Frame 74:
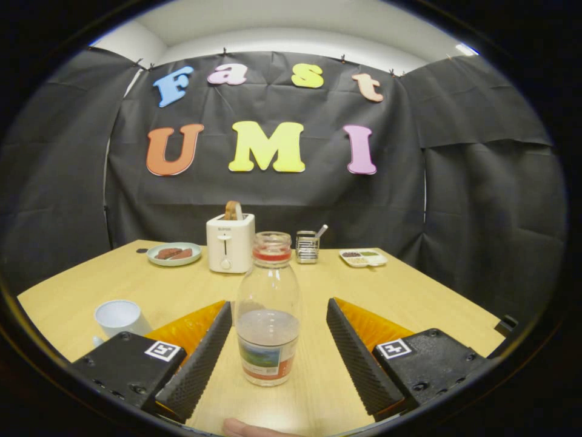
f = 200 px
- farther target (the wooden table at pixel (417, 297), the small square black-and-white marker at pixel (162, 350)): The wooden table.
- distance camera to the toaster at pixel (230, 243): 48.4 cm.
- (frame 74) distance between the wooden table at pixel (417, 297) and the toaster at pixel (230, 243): 49.7 cm.
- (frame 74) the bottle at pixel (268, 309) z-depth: 14.1 cm.
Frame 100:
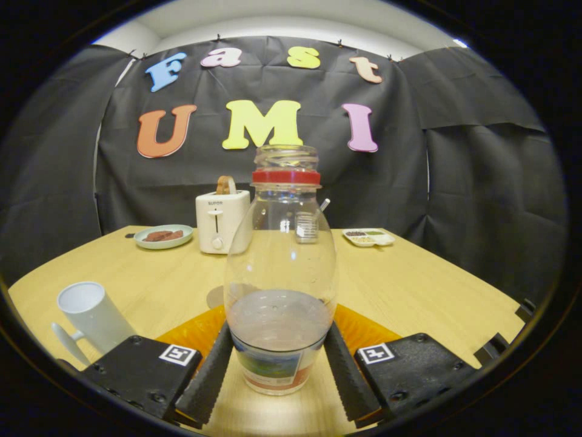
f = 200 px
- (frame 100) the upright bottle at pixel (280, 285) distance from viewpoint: 8.3 cm.
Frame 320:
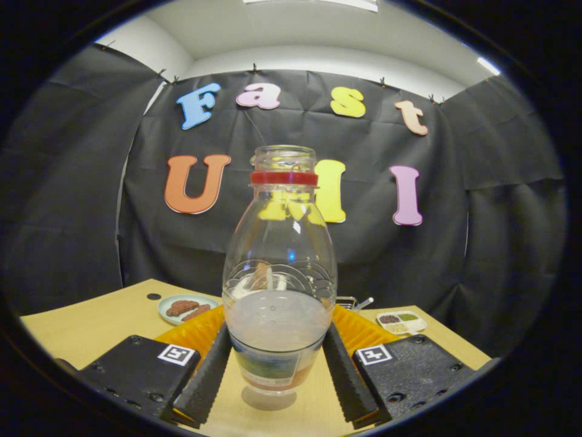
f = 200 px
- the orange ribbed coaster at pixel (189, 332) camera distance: 8.4 cm.
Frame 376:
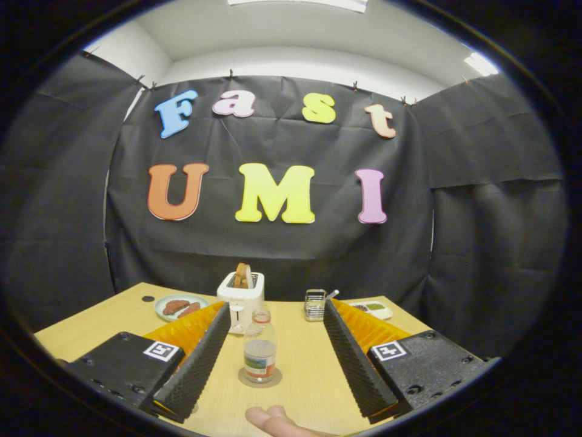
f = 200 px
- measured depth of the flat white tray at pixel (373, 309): 61.1 cm.
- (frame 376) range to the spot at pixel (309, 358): 35.4 cm.
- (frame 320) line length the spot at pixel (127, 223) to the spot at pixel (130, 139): 52.5 cm.
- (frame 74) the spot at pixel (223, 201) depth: 80.0 cm.
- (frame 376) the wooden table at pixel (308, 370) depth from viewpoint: 30.5 cm.
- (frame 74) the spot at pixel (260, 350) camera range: 13.8 cm.
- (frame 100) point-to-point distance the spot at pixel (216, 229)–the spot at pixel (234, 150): 46.0 cm.
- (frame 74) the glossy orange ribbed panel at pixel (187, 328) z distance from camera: 9.1 cm.
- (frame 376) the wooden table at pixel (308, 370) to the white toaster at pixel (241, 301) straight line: 25.7 cm.
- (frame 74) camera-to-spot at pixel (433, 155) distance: 83.1 cm.
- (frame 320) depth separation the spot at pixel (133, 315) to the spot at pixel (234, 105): 46.4 cm.
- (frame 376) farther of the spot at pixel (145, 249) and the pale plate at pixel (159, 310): The spot at pixel (145, 249).
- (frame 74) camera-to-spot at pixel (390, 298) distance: 38.5 cm.
